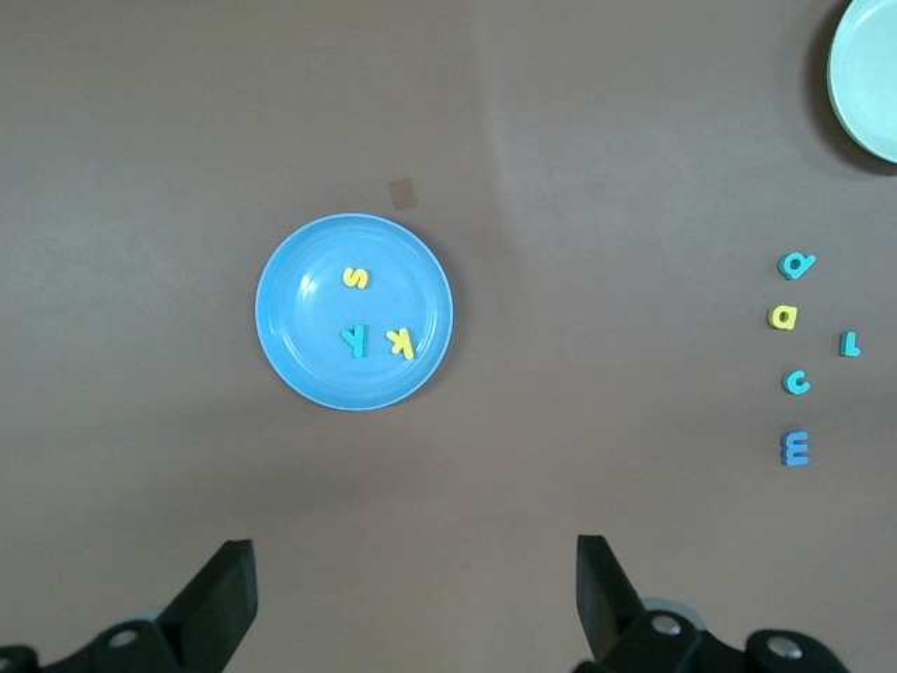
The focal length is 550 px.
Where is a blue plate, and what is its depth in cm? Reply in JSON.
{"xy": [325, 321], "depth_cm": 56.4}
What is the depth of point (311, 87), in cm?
54.3
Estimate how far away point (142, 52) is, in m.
0.539
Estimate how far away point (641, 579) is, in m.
0.601
